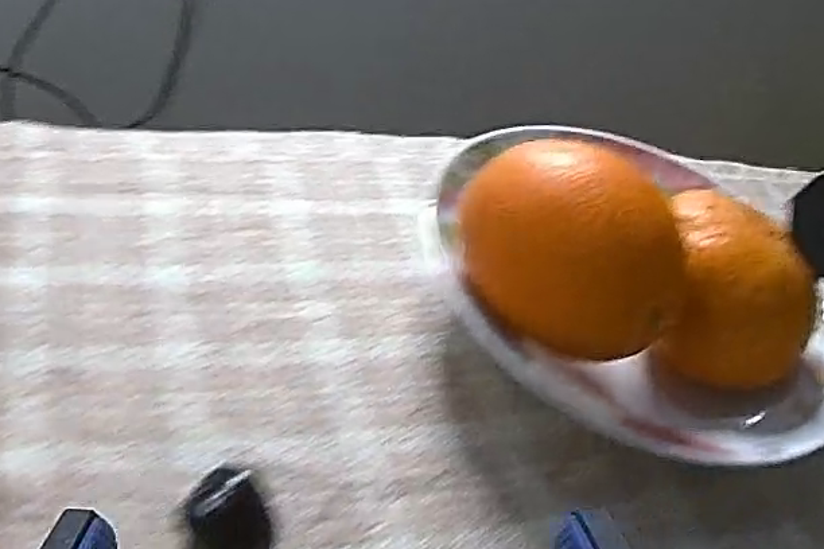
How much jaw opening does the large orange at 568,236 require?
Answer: 7.3cm.
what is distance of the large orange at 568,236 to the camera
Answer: 22.8cm.
